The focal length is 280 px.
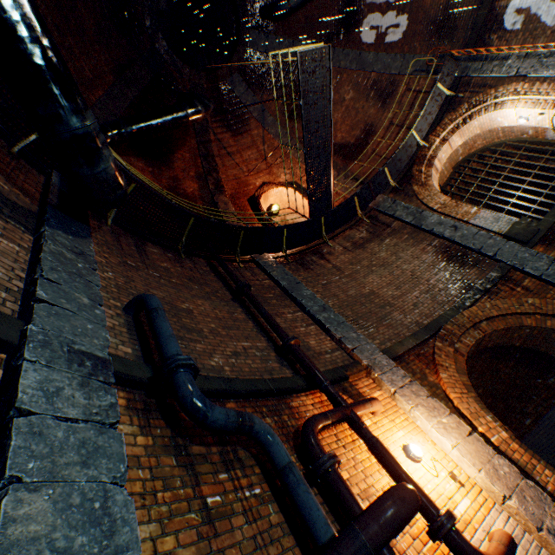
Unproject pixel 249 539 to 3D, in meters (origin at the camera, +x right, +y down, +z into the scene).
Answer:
(-0.22, 2.08, 2.20)

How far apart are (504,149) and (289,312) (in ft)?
38.1

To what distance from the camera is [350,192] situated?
11.8 metres

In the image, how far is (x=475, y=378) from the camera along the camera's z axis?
944cm

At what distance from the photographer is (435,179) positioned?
35.2 ft

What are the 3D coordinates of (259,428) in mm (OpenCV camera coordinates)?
(-184, 1567, 2873)

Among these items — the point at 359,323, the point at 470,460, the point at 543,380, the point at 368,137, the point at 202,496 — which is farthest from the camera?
the point at 368,137

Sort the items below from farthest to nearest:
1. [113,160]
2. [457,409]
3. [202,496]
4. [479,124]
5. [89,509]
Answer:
[479,124] > [457,409] > [113,160] > [202,496] > [89,509]

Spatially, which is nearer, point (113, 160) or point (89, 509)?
point (89, 509)

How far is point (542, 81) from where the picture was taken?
8328mm

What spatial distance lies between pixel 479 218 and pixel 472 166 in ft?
16.0

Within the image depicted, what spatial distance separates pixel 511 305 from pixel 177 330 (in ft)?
25.7

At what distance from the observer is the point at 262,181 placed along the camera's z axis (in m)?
12.8

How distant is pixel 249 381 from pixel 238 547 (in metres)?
1.99

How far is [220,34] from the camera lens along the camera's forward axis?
39.9ft

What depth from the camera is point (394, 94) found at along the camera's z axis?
464 inches

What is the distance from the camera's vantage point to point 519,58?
8547 mm

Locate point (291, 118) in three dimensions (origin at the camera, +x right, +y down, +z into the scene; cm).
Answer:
(69, -771, 1344)

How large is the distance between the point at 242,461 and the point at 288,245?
7699mm

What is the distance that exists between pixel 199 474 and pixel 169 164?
11175 mm

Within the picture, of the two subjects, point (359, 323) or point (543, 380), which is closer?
point (359, 323)

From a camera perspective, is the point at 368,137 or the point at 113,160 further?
the point at 368,137

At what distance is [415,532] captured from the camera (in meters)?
3.23
